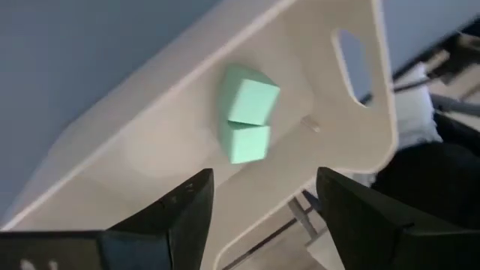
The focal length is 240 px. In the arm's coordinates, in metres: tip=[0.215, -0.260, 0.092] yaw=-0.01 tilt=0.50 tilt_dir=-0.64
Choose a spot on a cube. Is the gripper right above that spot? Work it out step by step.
Cube: pixel (249, 90)
Going straight down, the gripper lands at: (203, 93)
Error right in the image ≈ 0.025 m
Error up in the image ≈ 0.009 m
Image right, in the arm's axes = (cos(yaw), sin(yaw)) = (cos(-0.01), sin(-0.01)) = (1.000, -0.010)
Image up, in the arm's axes = (-sin(yaw), cos(yaw)) = (0.010, 1.000)
Move = error right × image right + error up × image up = 0.025 × (1.000, -0.010) + 0.009 × (0.010, 1.000) = (0.025, 0.009) m
Target = tip + move = (0.215, -0.260) + (0.025, 0.009) = (0.240, -0.251) m
Distance to move = √(0.025² + 0.009²) = 0.027 m
Lined up (within 0.02 m)? 0.027 ≥ 0.02, so no
